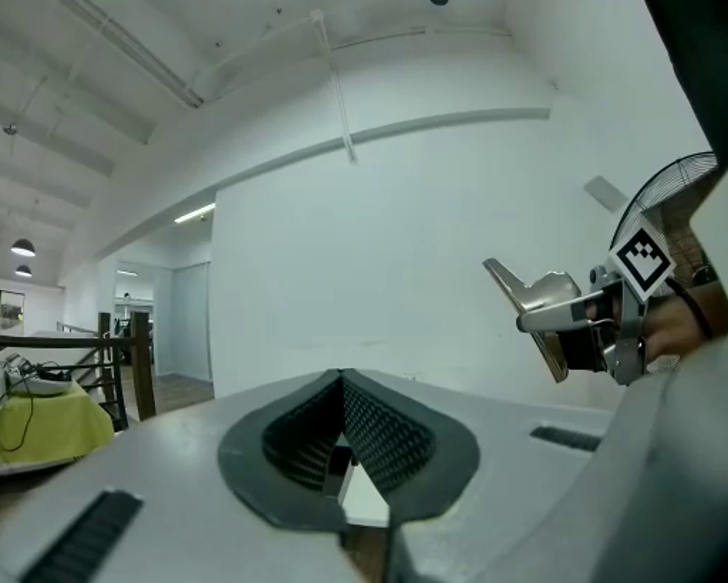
Is the camera more than 0.15 meters away from the clip near (526, 296)?
A: Yes
B: No
=> A: Yes
What depth would a depth sensor at the camera report for the spot at pixel (378, 151)?
A: 1.048 meters
B: 0.607 meters
C: 1.811 meters
=> A: 1.048 meters
Could you estimate how far the spot at pixel (269, 218) is from the camera?
A: 0.611 meters
B: 1.146 meters
=> B: 1.146 meters
Let me know the depth of the spot at pixel (252, 242).
A: 1.158 meters
B: 0.332 meters
C: 0.504 meters
D: 0.764 meters
=> A: 1.158 meters
